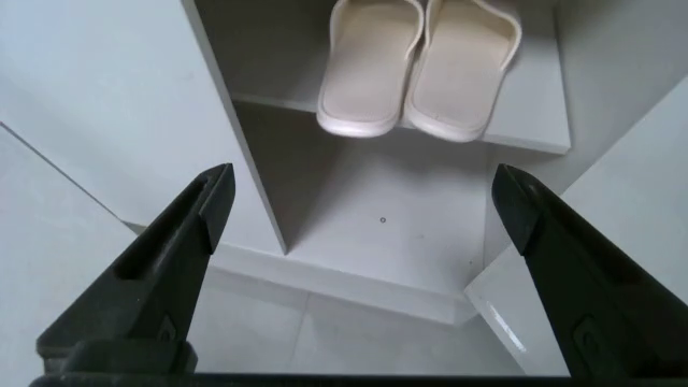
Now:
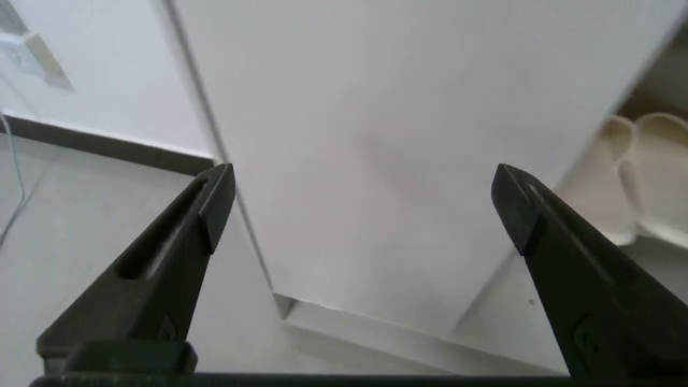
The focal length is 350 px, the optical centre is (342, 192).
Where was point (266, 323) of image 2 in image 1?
hidden
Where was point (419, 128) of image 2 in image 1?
out of view
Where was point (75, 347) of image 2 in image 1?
on the gripper
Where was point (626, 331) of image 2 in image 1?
on the gripper
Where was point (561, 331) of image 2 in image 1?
on the gripper
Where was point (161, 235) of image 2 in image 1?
on the gripper
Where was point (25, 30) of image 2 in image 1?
out of view
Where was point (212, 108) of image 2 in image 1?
out of view
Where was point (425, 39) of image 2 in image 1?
out of view
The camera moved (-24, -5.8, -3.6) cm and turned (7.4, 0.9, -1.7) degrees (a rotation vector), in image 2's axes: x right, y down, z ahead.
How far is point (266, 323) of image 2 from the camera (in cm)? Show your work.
Match in image 1: hidden, so can't triangulate
Depth ≈ 65.5 cm
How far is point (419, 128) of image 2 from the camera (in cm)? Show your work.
Match in image 1: out of view, so can't triangulate
Depth ≈ 24.5 cm
